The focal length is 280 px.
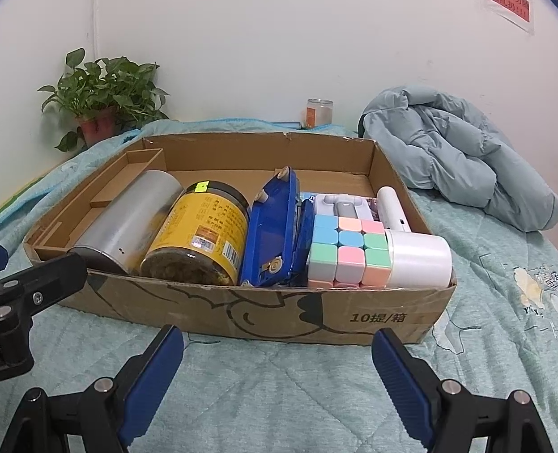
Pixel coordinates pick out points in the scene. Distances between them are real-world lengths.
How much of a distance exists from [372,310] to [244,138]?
1.284 feet

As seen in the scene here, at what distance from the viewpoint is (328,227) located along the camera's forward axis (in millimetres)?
206

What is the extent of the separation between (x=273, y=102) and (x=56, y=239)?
825 millimetres

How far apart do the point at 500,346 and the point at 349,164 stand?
1.277 ft

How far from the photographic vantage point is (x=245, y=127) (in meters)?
0.811

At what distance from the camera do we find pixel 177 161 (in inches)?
20.09

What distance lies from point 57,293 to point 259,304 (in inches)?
5.29

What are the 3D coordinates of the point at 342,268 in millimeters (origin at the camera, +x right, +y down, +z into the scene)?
(42, 27, 176)

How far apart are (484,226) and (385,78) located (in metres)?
0.677

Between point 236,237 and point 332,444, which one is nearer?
point 332,444

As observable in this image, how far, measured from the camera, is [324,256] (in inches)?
7.07

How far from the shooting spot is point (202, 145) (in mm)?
492

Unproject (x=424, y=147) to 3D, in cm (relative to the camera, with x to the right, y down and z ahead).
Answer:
(27.8, -15.6, 45.8)

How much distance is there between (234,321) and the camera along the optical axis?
0.207 metres

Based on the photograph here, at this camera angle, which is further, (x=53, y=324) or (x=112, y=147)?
(x=112, y=147)

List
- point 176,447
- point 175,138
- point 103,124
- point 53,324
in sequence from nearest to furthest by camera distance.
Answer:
point 176,447 < point 53,324 < point 175,138 < point 103,124

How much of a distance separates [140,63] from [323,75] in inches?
26.78

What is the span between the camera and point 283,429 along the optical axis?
155mm

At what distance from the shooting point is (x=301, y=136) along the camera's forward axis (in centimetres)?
47.2

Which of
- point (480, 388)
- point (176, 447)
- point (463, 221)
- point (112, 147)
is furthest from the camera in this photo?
point (112, 147)

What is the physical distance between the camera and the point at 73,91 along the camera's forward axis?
61.6cm

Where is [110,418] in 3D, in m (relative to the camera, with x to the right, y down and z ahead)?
(-0.045, 0.050, 0.049)

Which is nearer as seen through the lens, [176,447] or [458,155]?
[176,447]
